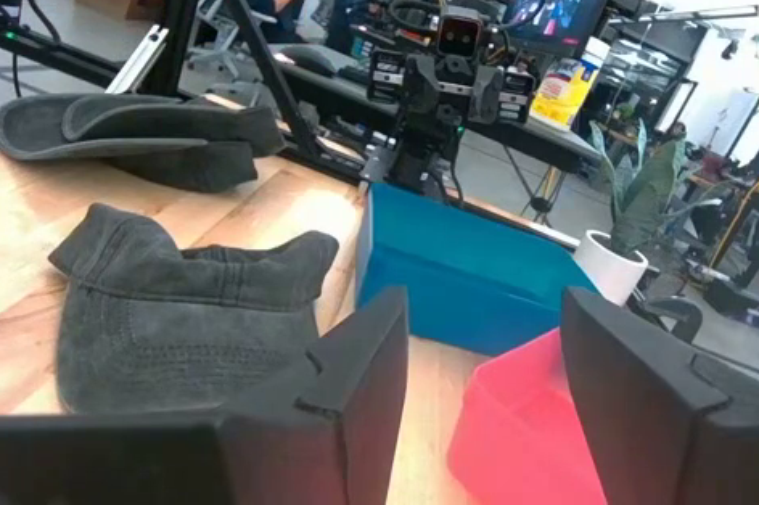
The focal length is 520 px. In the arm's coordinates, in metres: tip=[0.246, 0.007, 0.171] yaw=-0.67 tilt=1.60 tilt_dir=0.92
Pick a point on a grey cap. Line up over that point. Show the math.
Grey cap: pixel (190, 320)
Spot straight below the gripper: below the picture
Error right in the picture ≈ -0.104 m
Error up in the picture ≈ 0.173 m
Picture right, in the arm's axes = (cos(yaw), sin(yaw)) = (cos(-0.67), sin(-0.67)) = (0.784, -0.621)
Picture up, in the arm's axes = (-sin(yaw), cos(yaw)) = (0.621, 0.784)
Move = error right × picture right + error up × picture up = -0.104 × (0.784, -0.621) + 0.173 × (0.621, 0.784) = (0.026, 0.200) m
Goal = tip + move = (0.246, 0.007) + (0.026, 0.200) = (0.272, 0.207) m
Length of the move = √(0.026² + 0.200²) = 0.202 m
Lined up before the move (within 0.02 m)? 0.202 ≥ 0.02, so no
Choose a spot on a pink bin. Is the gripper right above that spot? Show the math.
Pink bin: pixel (518, 449)
Spot straight below the gripper: below the picture
Error right in the picture ≈ 0.099 m
Error up in the picture ≈ 0.145 m
Picture right, in the arm's axes = (cos(yaw), sin(yaw)) = (cos(-0.67), sin(-0.67)) = (0.784, -0.621)
Picture up, in the arm's axes = (-sin(yaw), cos(yaw)) = (0.621, 0.784)
Move = error right × picture right + error up × picture up = 0.099 × (0.784, -0.621) + 0.145 × (0.621, 0.784) = (0.168, 0.052) m
Goal = tip + move = (0.246, 0.007) + (0.168, 0.052) = (0.414, 0.059) m
Length of the move = √(0.168² + 0.052²) = 0.176 m
Lined up (within 0.02 m)? 0.176 ≥ 0.02, so no
